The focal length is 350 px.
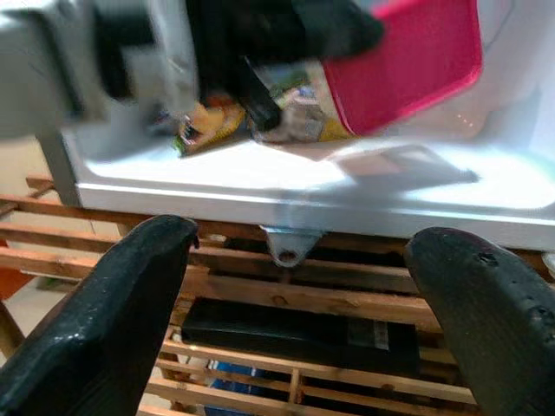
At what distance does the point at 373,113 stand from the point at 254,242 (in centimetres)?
13.6

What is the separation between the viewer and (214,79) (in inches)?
6.01

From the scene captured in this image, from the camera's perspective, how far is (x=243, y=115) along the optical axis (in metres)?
0.342

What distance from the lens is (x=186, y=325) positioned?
0.391 meters

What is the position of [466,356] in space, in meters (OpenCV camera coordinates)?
(0.042, 0.034, 0.077)

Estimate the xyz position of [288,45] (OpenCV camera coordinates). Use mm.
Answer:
(5, -74, 163)

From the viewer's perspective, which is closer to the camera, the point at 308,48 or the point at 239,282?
the point at 308,48

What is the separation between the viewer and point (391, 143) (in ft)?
1.062

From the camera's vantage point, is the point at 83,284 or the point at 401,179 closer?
the point at 83,284

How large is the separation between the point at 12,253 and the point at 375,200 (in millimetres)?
269

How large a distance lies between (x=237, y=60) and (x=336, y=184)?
0.420ft

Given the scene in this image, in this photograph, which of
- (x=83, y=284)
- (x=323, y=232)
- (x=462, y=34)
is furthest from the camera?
(x=323, y=232)

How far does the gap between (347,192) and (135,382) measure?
0.665 ft

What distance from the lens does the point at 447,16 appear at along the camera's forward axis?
0.680 ft

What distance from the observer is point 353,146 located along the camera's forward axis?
32.0 centimetres

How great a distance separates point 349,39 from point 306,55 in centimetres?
2.7

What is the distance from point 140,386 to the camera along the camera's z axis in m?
0.069

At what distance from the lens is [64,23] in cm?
11.7

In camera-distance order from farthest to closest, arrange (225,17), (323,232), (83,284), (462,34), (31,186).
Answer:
(31,186) > (323,232) > (462,34) > (225,17) > (83,284)

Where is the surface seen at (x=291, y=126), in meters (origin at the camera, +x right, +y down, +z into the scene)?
(0.013, -0.070, 0.318)

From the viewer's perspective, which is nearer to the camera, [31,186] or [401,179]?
[401,179]

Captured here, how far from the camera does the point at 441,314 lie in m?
0.086

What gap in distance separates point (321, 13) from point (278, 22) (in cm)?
2.3
